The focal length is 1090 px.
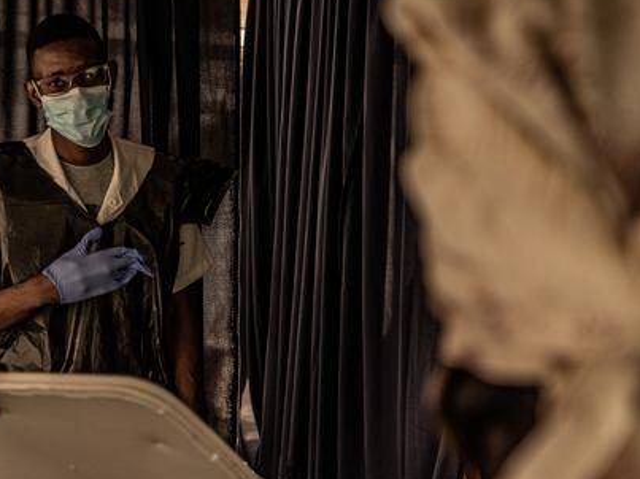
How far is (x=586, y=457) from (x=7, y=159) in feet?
8.89

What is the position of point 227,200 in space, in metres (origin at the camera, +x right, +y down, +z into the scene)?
(-0.30, -0.13, 3.49)

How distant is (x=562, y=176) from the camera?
1.37 ft

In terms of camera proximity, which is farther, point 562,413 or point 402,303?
point 402,303

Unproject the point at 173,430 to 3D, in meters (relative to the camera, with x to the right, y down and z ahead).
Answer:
(-0.16, 0.21, 1.20)

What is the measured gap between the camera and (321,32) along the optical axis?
557 centimetres

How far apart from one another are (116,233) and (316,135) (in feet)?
8.83

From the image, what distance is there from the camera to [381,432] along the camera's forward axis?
4573mm

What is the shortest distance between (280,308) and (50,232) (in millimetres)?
3314

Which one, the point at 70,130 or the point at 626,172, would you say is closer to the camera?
the point at 626,172

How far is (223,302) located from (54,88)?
909 millimetres

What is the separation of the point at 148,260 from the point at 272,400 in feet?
11.1

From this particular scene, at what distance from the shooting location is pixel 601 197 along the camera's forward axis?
1.38 feet

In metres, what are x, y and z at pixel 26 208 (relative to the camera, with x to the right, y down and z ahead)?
(-0.80, -0.08, 2.88)

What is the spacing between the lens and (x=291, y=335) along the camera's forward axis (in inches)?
231

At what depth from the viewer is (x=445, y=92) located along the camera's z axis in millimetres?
448

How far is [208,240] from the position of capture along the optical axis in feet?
11.5

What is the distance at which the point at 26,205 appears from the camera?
2.89m

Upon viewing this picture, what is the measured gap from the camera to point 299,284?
5.65m

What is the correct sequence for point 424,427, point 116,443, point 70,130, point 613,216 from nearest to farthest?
point 613,216 → point 116,443 → point 70,130 → point 424,427

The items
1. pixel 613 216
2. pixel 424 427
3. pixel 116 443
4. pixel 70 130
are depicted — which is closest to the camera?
pixel 613 216

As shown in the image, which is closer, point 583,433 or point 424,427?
point 583,433

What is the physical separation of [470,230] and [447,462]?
3325 millimetres
